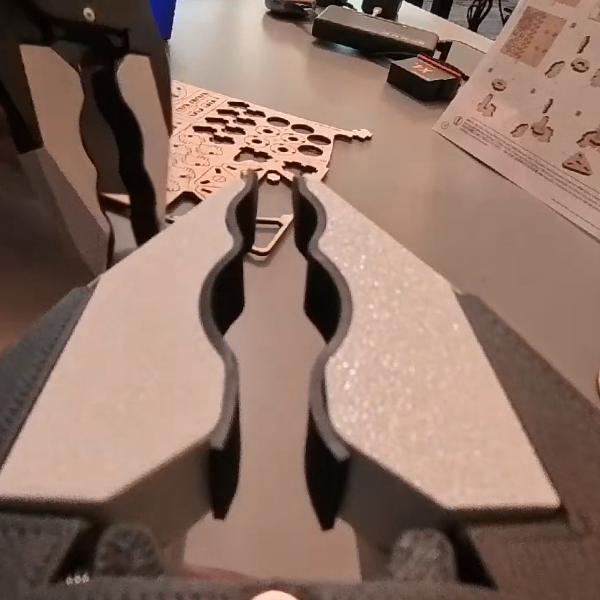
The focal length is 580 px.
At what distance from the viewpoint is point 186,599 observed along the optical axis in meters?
0.055

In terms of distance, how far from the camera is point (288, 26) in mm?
626

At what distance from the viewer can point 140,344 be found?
0.277 feet

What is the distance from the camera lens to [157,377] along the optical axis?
80mm

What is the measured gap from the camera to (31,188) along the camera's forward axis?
247 mm

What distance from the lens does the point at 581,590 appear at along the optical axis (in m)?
0.062
